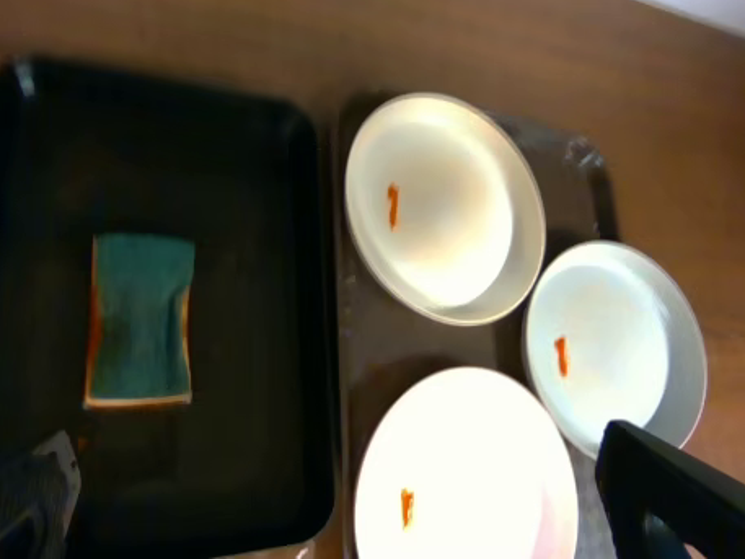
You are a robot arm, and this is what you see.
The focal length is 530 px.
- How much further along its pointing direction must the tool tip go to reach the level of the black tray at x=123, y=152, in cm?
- Something like 26 centimetres.
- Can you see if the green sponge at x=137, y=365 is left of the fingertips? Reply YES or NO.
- YES
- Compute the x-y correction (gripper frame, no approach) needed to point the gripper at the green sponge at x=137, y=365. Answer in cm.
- It's 11 centimetres left and 10 centimetres down in the gripper's frame.
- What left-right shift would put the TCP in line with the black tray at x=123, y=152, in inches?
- Maybe 6 inches left.
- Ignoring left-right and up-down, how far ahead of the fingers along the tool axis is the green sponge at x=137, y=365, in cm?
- 16 centimetres forward.
